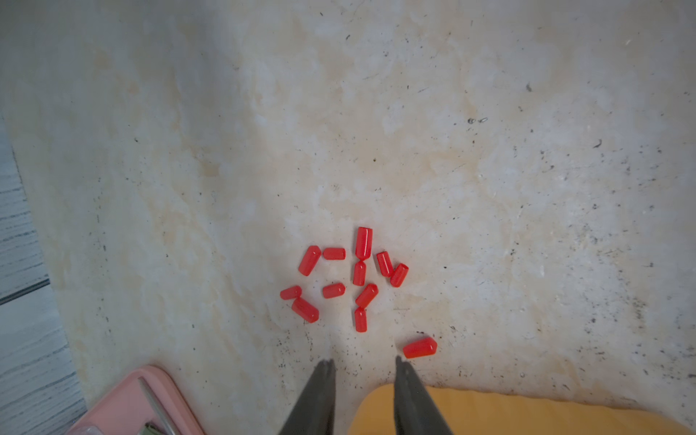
Along the direction of approach, how far does the small red cylindrical plastic sleeves at (334, 291) lie ahead of the tips? A rough figure will do. Reply in plain English. Answer: Moving straight along its axis, the tool tip reaches the level of the small red cylindrical plastic sleeves at (334, 291) after 9 centimetres.
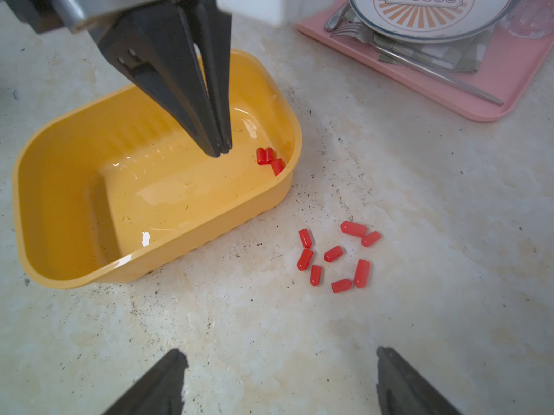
Along the direction of approach, how far does the pink tray at (494, 90) lie ahead of the tips? A rough figure will do. Reply in plain English. Answer: Moving straight along its axis, the tool tip reaches the level of the pink tray at (494, 90) after 24 centimetres.
